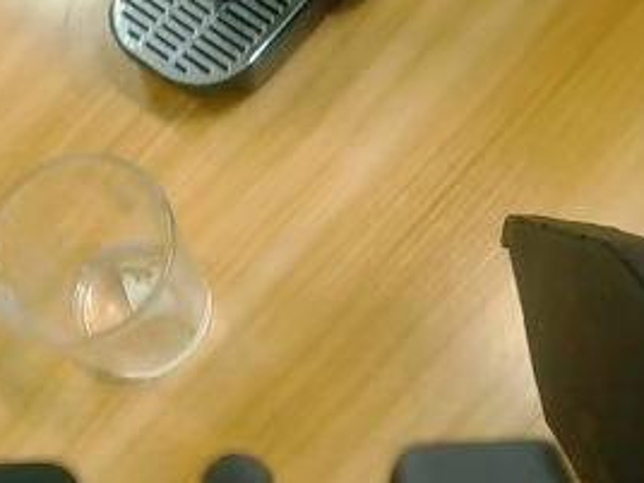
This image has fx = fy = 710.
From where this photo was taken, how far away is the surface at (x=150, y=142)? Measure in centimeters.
About 34.8cm.
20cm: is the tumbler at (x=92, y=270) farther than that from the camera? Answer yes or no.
Yes.
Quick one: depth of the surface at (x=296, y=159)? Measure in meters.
About 0.340m.
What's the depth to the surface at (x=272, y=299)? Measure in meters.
About 0.316m.
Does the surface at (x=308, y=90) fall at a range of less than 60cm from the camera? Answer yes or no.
Yes.
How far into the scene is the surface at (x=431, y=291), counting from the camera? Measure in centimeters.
About 31.3cm.
